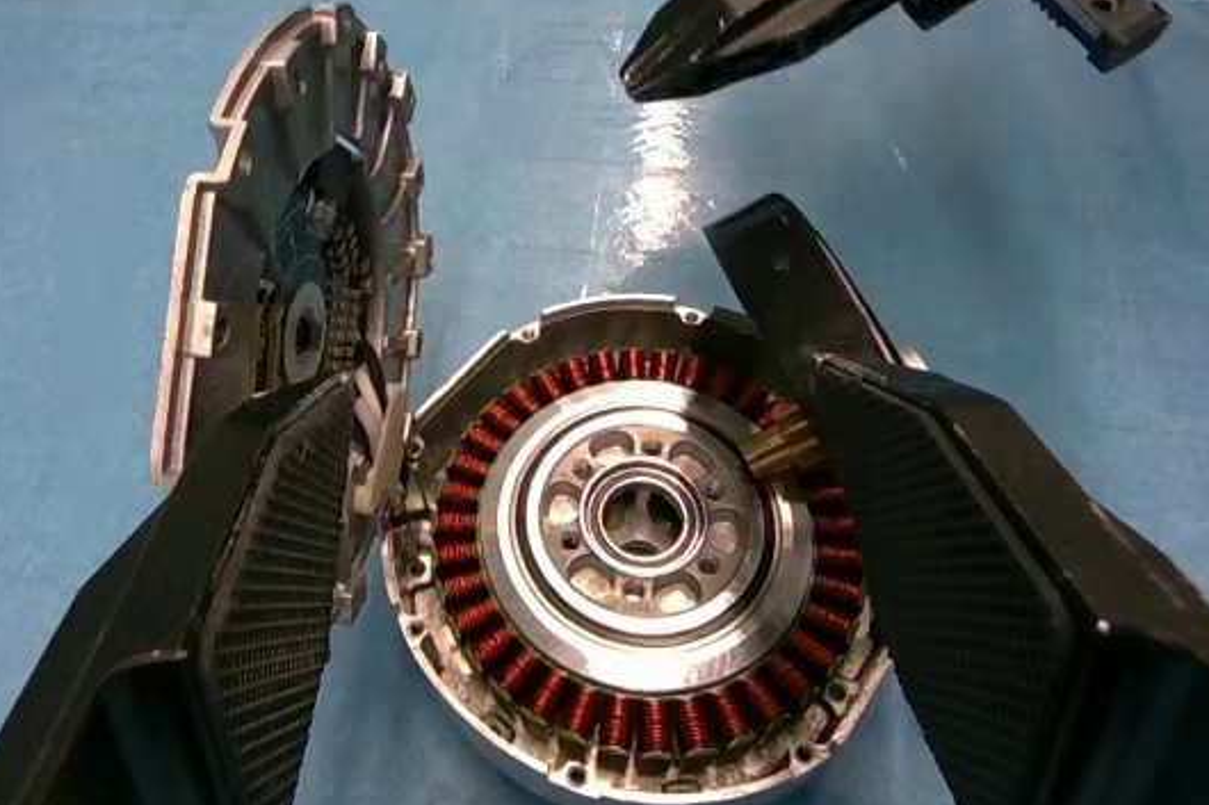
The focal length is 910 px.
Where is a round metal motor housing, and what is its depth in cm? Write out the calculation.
Position in the image: (637, 619)
Edges: (427, 676), (804, 477)
Size in pixels = √((804 − 427)² + (676 − 477)²) = 426 px
Real size ≈ 7.1 cm
Depth = focal length × real size / size in pixels = 910 × 7.1 / 426 = 15.2 cm
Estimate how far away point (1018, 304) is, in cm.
21.1
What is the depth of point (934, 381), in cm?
8.8
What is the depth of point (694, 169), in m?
0.238
